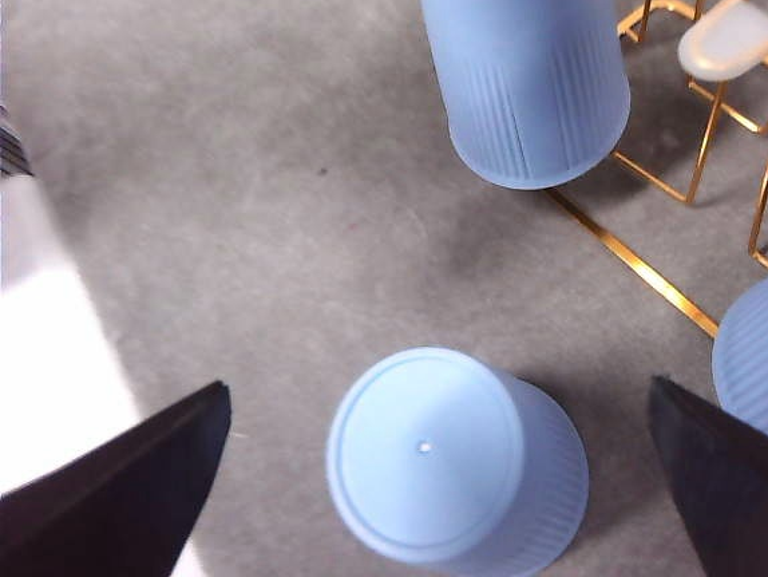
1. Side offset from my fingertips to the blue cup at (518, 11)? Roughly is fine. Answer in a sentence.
The side offset from the fingertips to the blue cup at (518, 11) works out to 23 mm to the right.
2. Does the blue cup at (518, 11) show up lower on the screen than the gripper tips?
No.
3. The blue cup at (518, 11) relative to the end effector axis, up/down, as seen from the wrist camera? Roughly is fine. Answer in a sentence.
In the tool frame, the up-or-down offset from the tool line to the blue cup at (518, 11) is 74 mm up.
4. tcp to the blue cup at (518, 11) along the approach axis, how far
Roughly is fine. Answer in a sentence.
Looking down the gripper's axis, the fingertips are behind the blue cup at (518, 11) by 94 mm.
